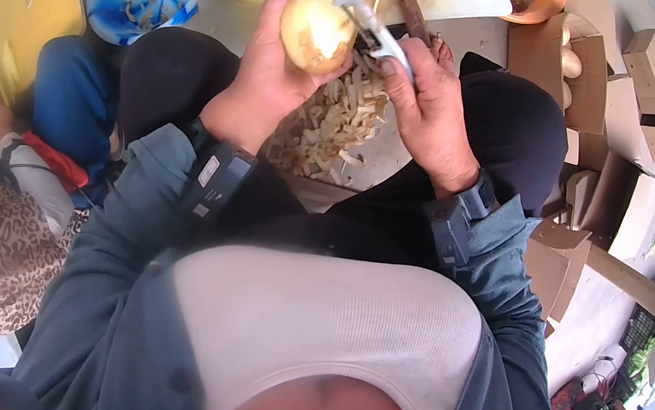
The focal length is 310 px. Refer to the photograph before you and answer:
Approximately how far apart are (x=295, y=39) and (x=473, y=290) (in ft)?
0.958

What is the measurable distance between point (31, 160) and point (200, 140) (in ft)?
1.508

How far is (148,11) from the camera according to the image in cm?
61.1

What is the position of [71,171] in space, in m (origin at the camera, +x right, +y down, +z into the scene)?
(-0.444, -0.054, 0.394)

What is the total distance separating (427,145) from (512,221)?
122mm

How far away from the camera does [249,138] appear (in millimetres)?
262

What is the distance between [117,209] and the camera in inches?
9.15

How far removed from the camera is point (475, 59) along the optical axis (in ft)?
2.153

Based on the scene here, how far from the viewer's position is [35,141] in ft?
1.230

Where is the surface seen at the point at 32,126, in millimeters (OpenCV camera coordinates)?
(-576, -151, 375)

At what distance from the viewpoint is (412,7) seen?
1.286 ft

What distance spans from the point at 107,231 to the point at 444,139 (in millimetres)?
314

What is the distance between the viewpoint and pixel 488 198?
0.836 ft

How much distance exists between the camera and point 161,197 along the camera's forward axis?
233 mm

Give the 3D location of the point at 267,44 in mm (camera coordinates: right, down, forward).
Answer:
(-48, -139, 234)

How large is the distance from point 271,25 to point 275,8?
0.016 metres

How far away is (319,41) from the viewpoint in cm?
23.5

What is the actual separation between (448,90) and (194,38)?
0.869 feet
